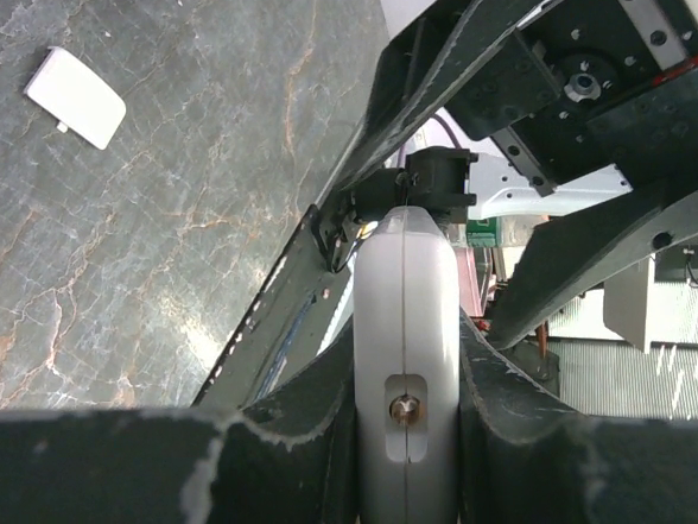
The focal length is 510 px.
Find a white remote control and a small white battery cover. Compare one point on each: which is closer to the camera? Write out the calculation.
White remote control: pixel (405, 310), depth ~ 7.7 cm
Small white battery cover: pixel (75, 98), depth ~ 27.6 cm
Compare the depths: 7.7 < 27.6
Closer to the camera: white remote control
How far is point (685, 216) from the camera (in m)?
0.200
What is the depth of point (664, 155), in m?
0.207
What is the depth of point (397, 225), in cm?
8.9
